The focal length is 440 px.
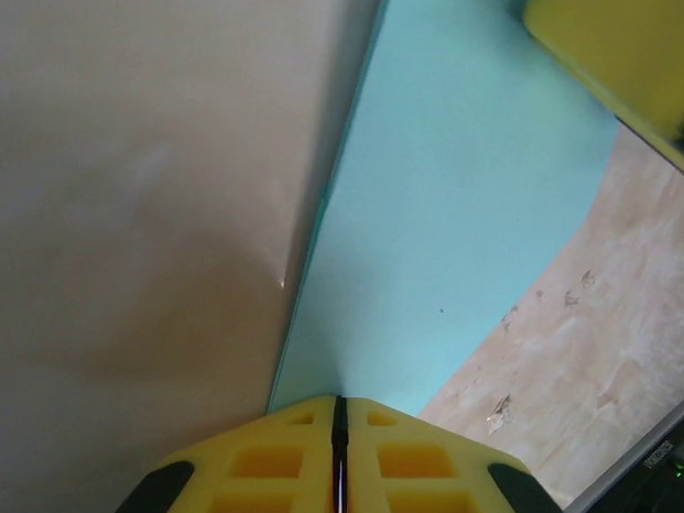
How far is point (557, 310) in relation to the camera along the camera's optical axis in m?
0.146

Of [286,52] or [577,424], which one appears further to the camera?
[577,424]

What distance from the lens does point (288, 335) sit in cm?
8.1

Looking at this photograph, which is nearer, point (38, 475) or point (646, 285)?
point (38, 475)

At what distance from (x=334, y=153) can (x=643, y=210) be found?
145 millimetres

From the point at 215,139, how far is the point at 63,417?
0.150ft

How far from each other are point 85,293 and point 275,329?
0.105 ft

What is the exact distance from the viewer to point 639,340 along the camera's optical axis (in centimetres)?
21.2

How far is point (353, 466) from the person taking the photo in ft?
0.205

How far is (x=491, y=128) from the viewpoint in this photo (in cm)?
9.3

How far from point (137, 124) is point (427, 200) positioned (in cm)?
5.7

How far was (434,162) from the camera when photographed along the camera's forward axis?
0.286ft

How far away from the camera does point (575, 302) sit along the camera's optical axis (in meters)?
0.152

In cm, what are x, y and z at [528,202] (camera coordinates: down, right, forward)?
(-1.4, 4.8, 11.2)

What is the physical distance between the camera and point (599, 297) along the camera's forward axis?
0.164 m

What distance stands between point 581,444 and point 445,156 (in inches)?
7.55

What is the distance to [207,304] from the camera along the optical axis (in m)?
0.069

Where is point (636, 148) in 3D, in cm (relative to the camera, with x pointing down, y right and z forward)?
(-3.6, 9.6, 14.2)

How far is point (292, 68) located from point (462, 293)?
0.069 metres

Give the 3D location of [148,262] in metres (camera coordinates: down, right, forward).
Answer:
(0.001, -0.028, 0.061)

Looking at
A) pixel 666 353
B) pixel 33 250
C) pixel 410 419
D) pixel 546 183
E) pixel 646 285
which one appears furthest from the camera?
pixel 666 353

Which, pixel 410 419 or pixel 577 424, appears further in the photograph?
pixel 577 424

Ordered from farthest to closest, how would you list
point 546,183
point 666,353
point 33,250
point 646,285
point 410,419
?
point 666,353, point 646,285, point 546,183, point 410,419, point 33,250
